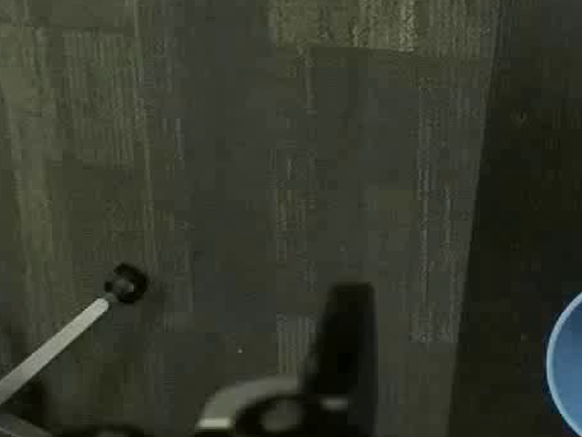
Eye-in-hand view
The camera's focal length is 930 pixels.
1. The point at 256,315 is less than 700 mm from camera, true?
no
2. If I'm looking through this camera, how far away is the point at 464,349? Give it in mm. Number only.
530
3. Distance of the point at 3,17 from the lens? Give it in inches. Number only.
62.9
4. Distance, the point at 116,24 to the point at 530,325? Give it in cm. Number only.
114.3
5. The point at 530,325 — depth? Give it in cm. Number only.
50.9
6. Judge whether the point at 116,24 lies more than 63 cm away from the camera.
yes
